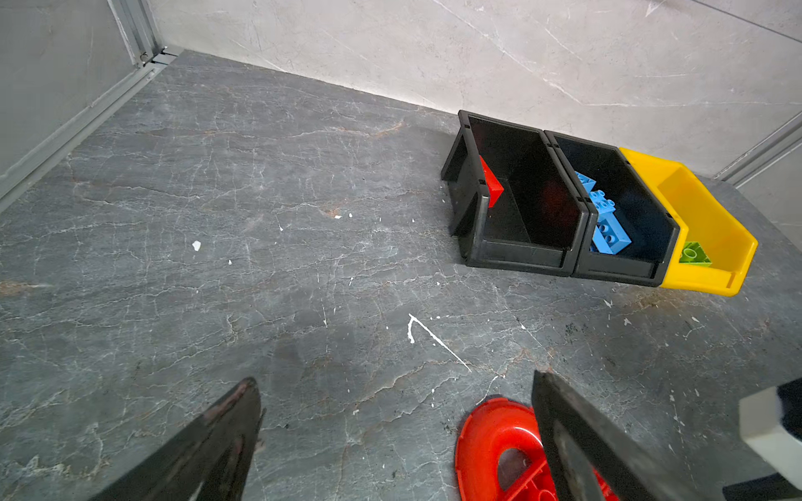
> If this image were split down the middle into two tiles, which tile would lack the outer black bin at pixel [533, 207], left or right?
Left.
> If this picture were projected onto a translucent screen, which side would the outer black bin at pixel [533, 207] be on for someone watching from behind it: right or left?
Left.
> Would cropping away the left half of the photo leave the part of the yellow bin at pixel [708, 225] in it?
Yes.
